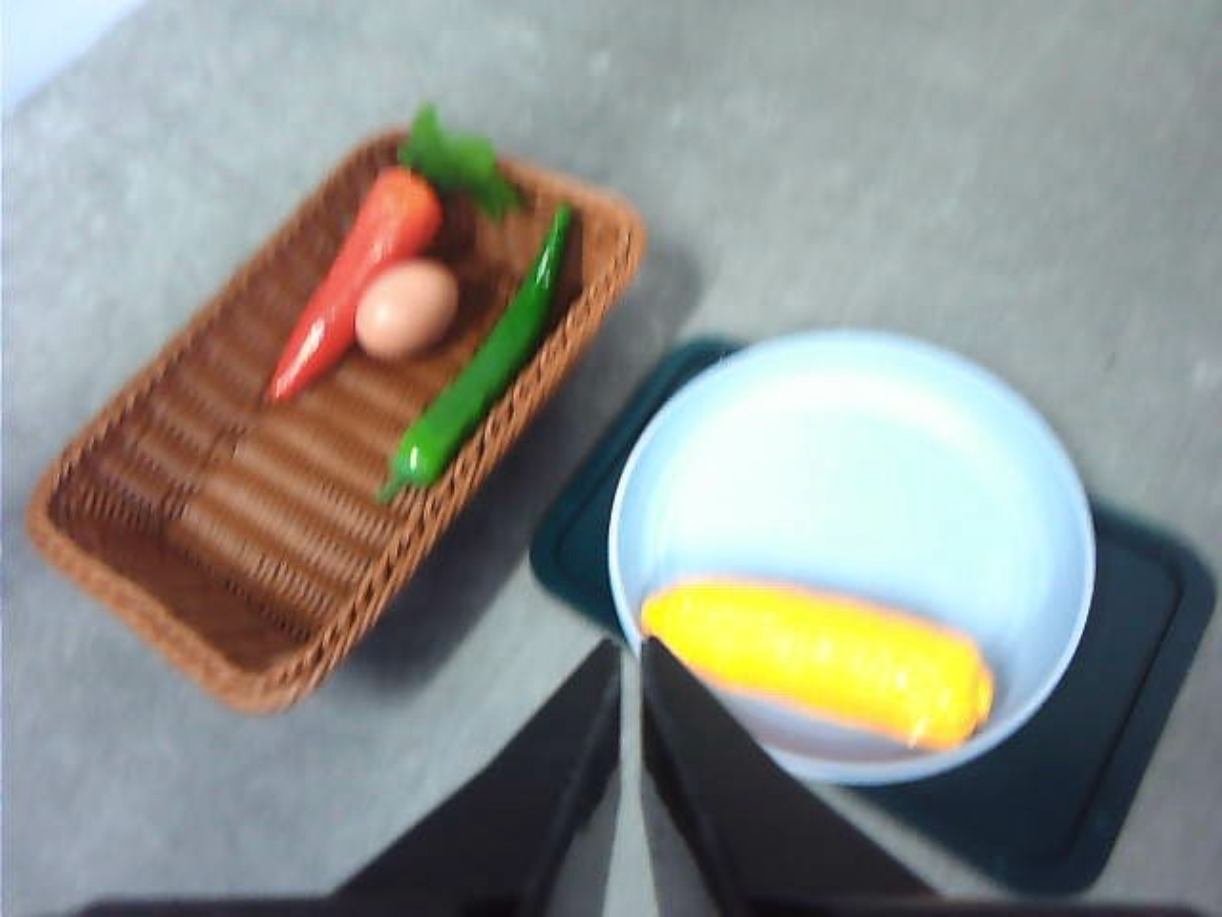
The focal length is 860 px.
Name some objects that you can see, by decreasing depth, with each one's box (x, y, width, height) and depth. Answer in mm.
1. red chili pepper: [267, 166, 176, 235]; 462 mm
2. brown wicker basket: [27, 132, 618, 581]; 444 mm
3. brown egg: [355, 260, 103, 99]; 443 mm
4. light blue bowl: [609, 331, 485, 452]; 407 mm
5. green chili pepper: [378, 204, 193, 298]; 404 mm
6. dark green tray: [531, 340, 683, 554]; 332 mm
7. yellow corn cob: [642, 581, 351, 168]; 318 mm

